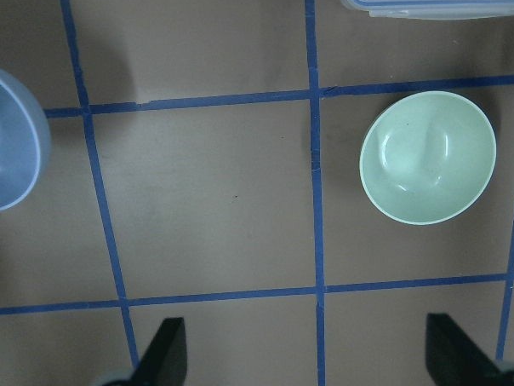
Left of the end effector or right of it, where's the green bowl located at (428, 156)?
right

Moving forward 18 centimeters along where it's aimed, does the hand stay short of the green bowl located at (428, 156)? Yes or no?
yes

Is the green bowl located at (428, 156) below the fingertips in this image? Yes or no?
no

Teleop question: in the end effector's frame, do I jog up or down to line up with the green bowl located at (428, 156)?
up

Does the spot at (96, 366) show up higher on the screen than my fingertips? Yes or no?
no

